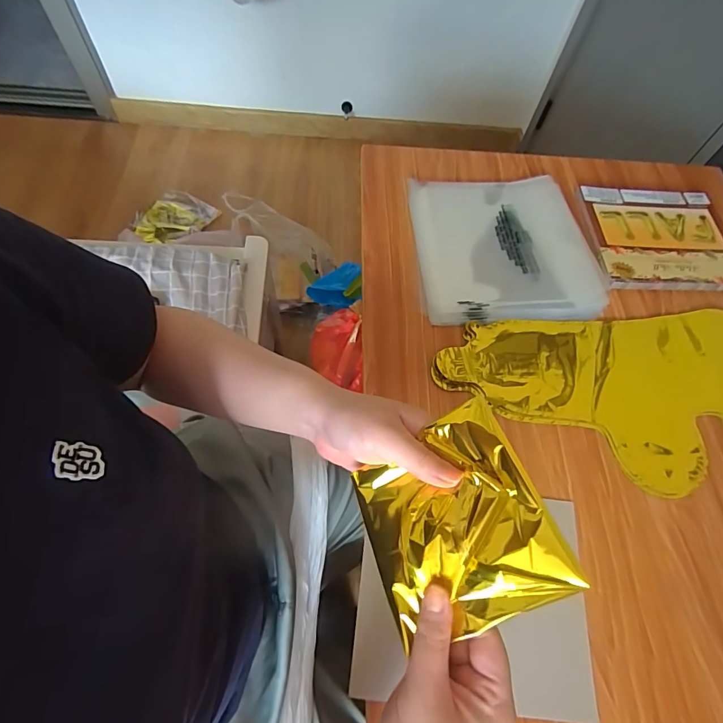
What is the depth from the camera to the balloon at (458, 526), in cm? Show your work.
Edge pixels: (423, 429), (505, 622)
Physical span across the line of sight: about 13.7 cm
Span in the image = sqrt((505 - 423)^2 + (622 - 429)^2) = 210 px
Focal length: about 410 px
Distance from the camera = focal length * physical span / span in the image = 410 * 13.7 / 210 = 26.7 cm
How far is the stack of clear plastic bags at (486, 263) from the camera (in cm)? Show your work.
Edge pixels: (418, 260), (597, 262)
Physical span across the line of sight: about 22.2 cm
Span in the image = sqrt((597 - 418)^2 + (262 - 260)^2) = 179 px
Distance from the camera = focal length * physical span / span in the image = 410 * 22.2 / 179 = 50.8 cm
